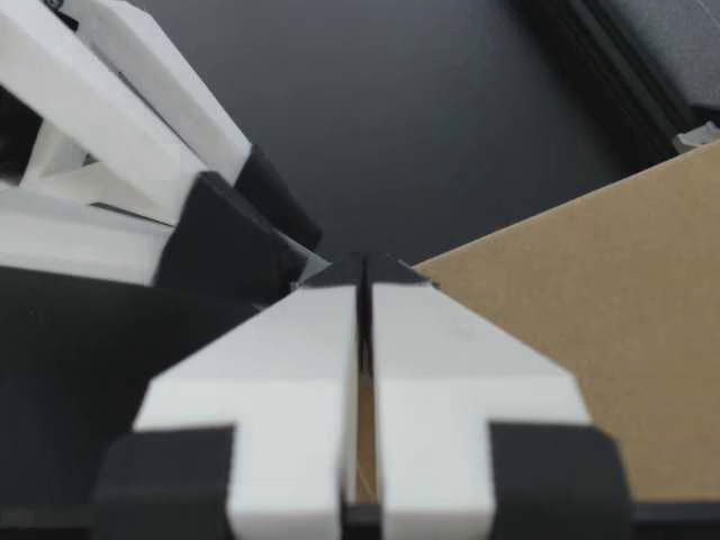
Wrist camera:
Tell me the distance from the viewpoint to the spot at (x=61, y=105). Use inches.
Looks like 4.5 in.
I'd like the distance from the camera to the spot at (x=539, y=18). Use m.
Looks like 0.348 m.
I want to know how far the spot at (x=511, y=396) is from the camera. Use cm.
That's 6.5 cm.
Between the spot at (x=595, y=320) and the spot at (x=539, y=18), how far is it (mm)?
About 236 mm.
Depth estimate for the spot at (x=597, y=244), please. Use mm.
Close to 162 mm.
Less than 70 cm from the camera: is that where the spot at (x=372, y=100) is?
yes
